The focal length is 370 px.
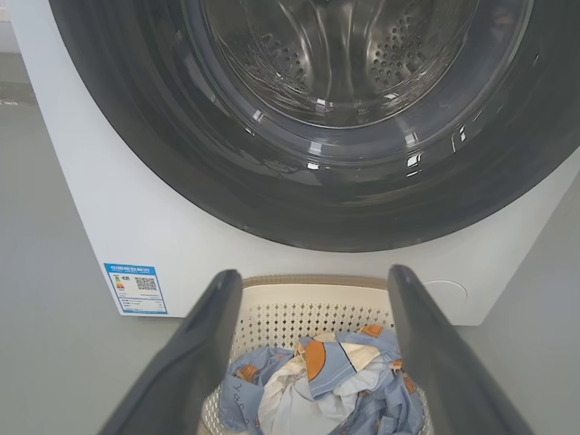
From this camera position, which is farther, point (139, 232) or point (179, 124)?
point (139, 232)

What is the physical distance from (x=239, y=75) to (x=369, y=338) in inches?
13.67

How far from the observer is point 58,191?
834mm

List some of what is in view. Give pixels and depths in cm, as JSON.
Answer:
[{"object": "clothes", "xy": [317, 402], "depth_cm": 45.0}, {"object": "door", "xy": [354, 100], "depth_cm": 40.4}]

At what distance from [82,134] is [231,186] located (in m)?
0.16

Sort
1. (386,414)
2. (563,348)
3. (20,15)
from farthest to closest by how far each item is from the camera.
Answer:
(563,348), (386,414), (20,15)

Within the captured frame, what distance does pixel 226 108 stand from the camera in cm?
37.4

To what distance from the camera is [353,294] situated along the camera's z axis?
1.705 ft

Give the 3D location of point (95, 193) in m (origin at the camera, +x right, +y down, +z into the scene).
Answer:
(-0.217, -0.027, 0.435)

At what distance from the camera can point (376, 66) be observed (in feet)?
1.26

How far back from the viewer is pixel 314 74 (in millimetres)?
391

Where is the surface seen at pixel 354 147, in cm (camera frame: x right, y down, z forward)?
(7.2, -7.9, 41.4)

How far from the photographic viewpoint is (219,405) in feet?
1.50

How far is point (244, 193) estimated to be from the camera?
0.40 m

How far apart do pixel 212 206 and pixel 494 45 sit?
31.8 centimetres

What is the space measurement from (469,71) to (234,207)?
0.909 ft

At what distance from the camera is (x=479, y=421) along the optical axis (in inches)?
2.47

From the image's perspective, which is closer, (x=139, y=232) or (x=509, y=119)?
(x=509, y=119)
